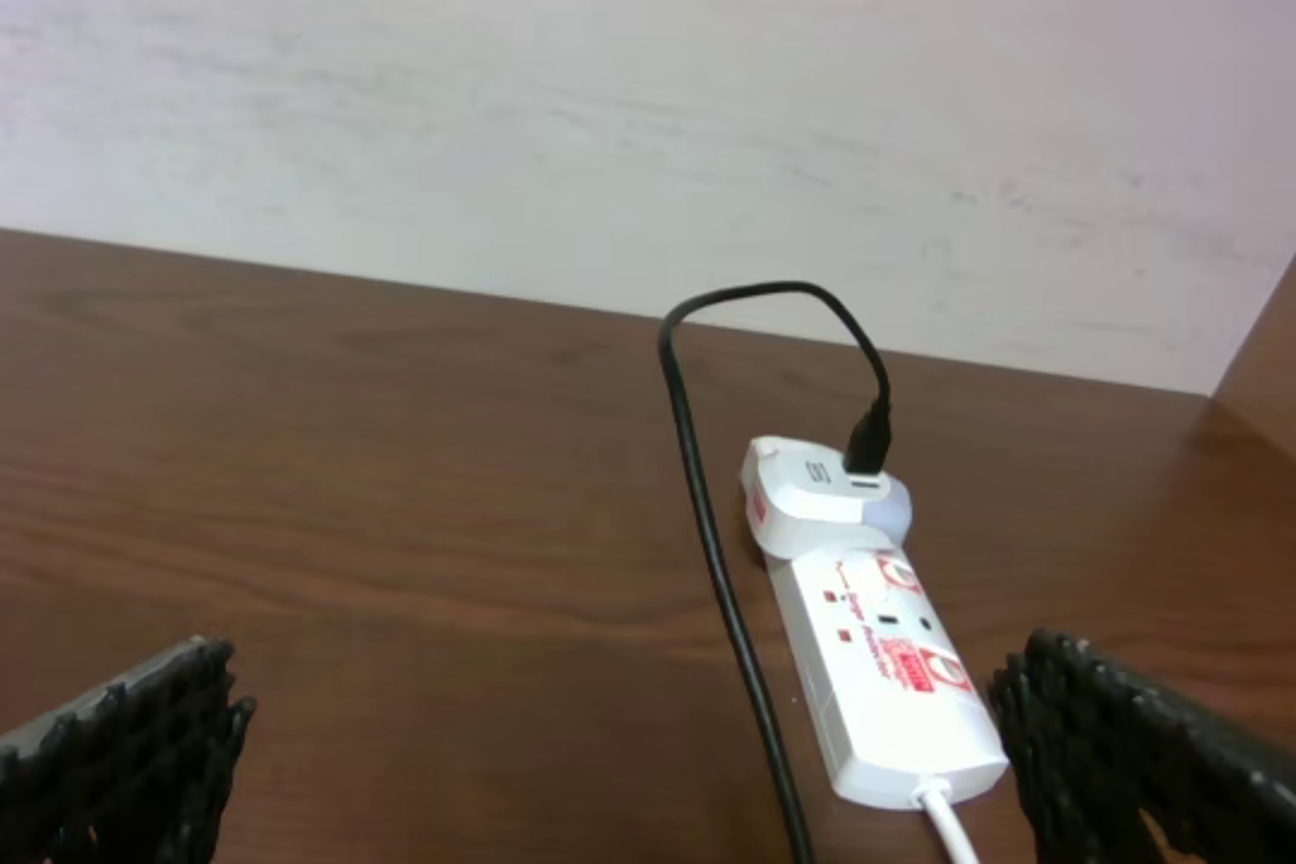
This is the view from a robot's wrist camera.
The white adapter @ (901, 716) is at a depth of 11 inches.
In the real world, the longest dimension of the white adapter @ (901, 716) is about 6 inches.
